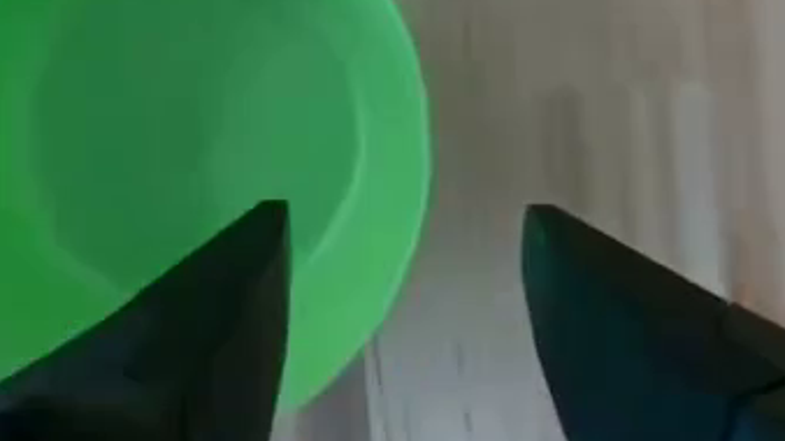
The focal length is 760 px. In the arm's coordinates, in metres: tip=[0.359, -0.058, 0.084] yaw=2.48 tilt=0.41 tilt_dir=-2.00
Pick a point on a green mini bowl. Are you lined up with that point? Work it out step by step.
Green mini bowl: pixel (126, 107)
Where the gripper would land: (425, 213)
Error right in the picture ≈ -0.078 m
Error up in the picture ≈ 0.025 m
Picture right, in the arm's axes = (cos(yaw), sin(yaw)) = (cos(2.48), sin(2.48)) = (-0.789, 0.614)
Picture up, in the arm's axes = (-sin(yaw), cos(yaw)) = (-0.614, -0.789)
Move = error right × picture right + error up × picture up = -0.078 × (-0.789, 0.614) + 0.025 × (-0.614, -0.789) = (0.046, -0.068) m
New position = tip + move = (0.359, -0.058) + (0.046, -0.068) = (0.405, -0.126) m
Distance to move = √(0.046² + (-0.068)²) = 0.082 m
Lined up (within 0.02 m)? 0.082 ≥ 0.02, so no
